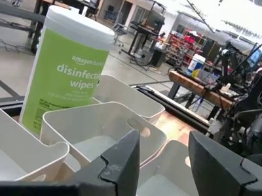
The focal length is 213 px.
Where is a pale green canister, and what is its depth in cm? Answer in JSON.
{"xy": [67, 59], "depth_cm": 30.5}
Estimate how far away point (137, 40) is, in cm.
501.3
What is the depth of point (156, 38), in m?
4.96
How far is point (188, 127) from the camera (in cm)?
74.4
